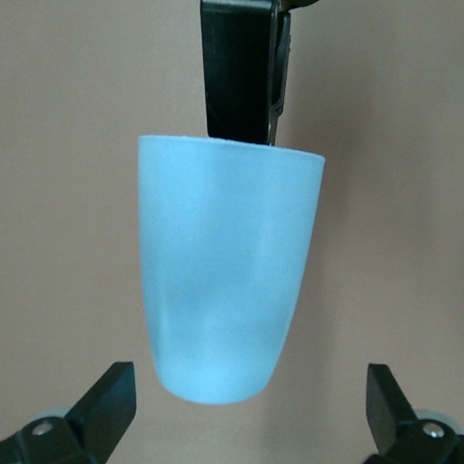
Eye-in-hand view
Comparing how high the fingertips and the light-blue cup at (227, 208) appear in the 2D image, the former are lower.
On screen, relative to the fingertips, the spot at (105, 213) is higher.
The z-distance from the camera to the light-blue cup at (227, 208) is 14.2 cm.
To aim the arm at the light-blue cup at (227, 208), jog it 0.7 cm left and 7.5 cm up.
